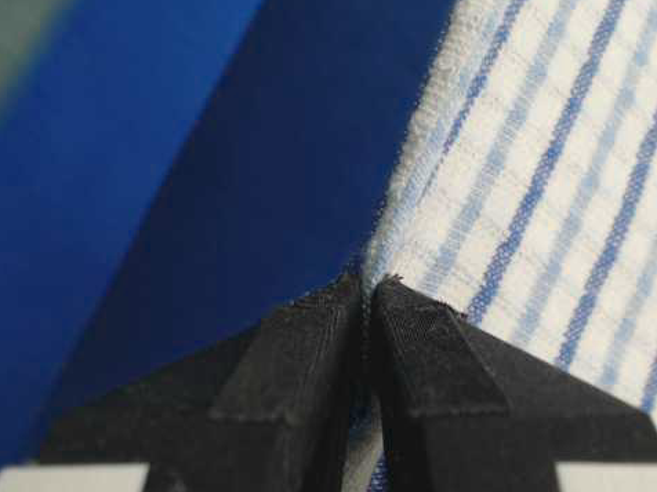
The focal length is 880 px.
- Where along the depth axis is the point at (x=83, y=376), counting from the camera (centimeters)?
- 22.2 cm
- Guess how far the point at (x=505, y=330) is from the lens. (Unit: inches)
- 7.9 in
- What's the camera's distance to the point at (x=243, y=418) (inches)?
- 3.3 in
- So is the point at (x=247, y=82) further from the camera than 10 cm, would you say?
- Yes
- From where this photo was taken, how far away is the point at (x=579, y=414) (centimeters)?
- 8.1 cm
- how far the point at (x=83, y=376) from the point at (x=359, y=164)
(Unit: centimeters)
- 8.9 cm
